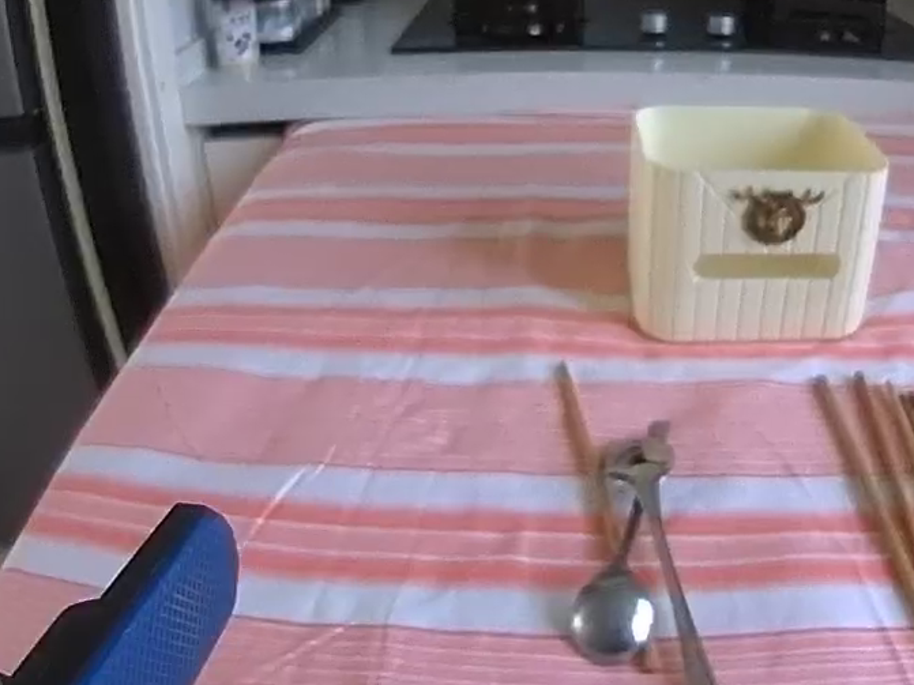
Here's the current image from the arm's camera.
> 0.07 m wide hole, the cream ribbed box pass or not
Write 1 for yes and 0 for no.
0
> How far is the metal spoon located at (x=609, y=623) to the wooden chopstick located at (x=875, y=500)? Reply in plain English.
As the crow flies, the metal spoon located at (x=609, y=623) to the wooden chopstick located at (x=875, y=500) is 0.168 m.
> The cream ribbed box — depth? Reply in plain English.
The z-distance from the camera to the cream ribbed box is 0.519 m.
